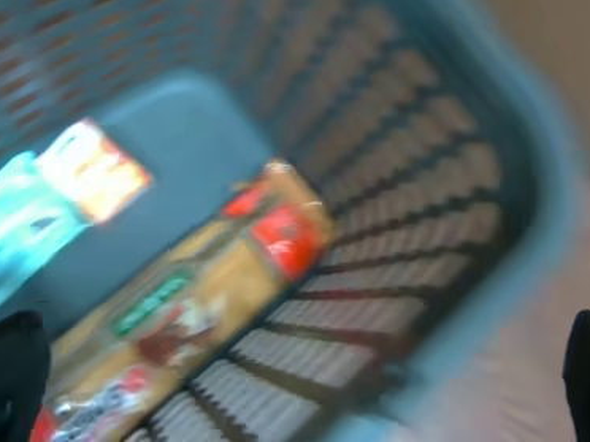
**Question:** Q: how far are the fingertips from the yellow-and-red packet (centimetres)?
**Answer:** 31.9

**Question:** What is the distance that the fingertips are from the orange label (centimetres)?
**Answer:** 35.3

